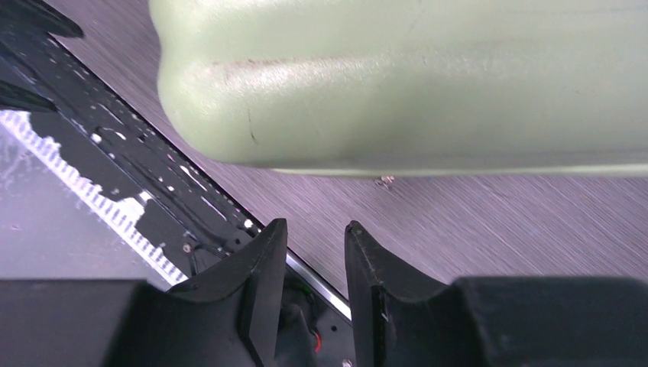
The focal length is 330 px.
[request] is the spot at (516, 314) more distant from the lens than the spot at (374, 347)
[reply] Nope
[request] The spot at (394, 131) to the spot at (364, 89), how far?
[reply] Approximately 1.7 cm
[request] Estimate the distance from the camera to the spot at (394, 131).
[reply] Approximately 10.6 cm
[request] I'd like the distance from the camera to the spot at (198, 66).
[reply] Approximately 10.9 cm
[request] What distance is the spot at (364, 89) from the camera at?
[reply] Approximately 10.1 cm
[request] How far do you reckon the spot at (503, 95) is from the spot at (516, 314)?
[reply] Approximately 8.3 cm
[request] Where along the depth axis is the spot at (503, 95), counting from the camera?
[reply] Approximately 9.6 cm
